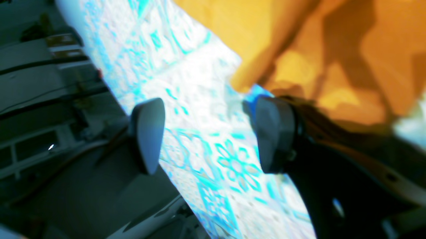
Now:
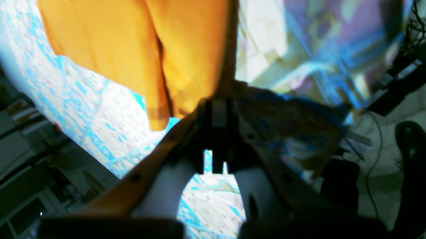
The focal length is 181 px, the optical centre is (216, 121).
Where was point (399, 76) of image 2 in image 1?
out of view
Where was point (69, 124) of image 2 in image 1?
[115, 75]
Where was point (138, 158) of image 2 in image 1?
[189, 138]
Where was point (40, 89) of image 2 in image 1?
[97, 29]
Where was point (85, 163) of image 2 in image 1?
[106, 113]
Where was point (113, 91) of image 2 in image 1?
[207, 56]
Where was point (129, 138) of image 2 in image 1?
[194, 115]
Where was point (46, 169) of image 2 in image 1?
[70, 107]
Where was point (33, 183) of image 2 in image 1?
[55, 116]
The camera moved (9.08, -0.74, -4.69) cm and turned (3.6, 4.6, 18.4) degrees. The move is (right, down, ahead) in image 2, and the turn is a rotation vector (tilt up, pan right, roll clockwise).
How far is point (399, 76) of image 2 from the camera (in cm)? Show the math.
Same point in image 1: out of view, so can't triangulate
Depth ~ 59.4 cm
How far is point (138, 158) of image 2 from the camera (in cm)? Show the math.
Same point in image 1: (189, 138)
Lens distortion: small
Without the rotation = (189, 138) rotated by (-3.6, -4.6, -18.4) degrees = (183, 160)
Parallax in x = 183 - 138 = 45 px
Pixels from centre = 183 - 216 = -33 px
Depth = (focal length * move right - pixels from centre * move ahead) / parallax = (181 * 9.08 - (-33) * (-4.69)) / 45 = (1643.48 - 154.77) / 45 = 1488.71 / 45 = 33.1 cm
